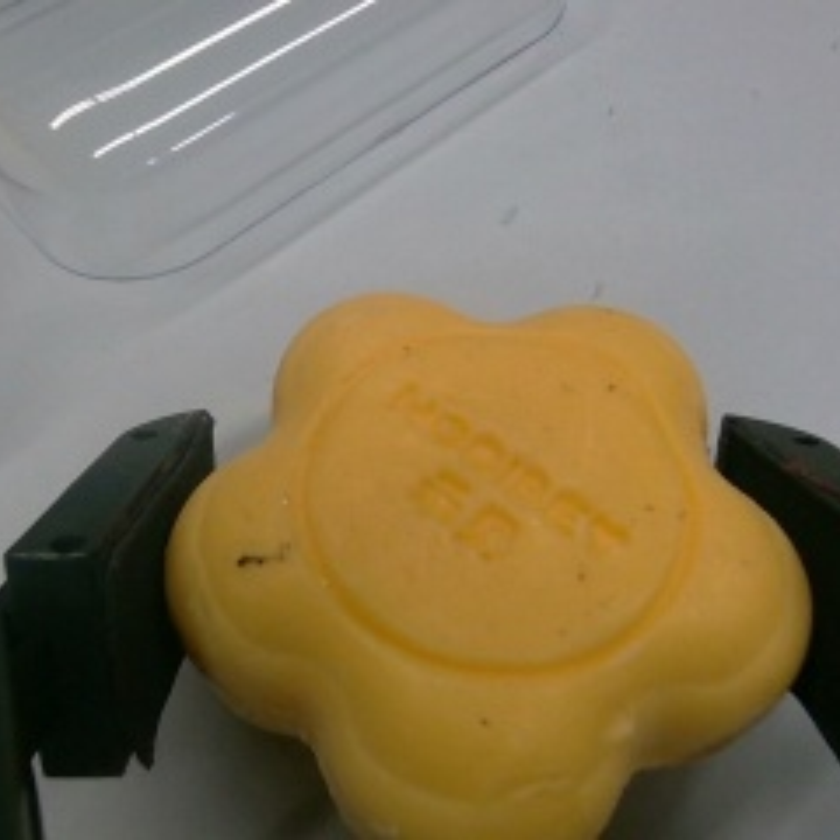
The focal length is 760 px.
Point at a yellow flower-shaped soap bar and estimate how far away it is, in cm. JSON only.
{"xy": [488, 596], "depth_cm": 6.0}
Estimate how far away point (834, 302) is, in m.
0.128
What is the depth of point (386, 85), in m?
0.159
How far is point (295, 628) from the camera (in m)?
0.062
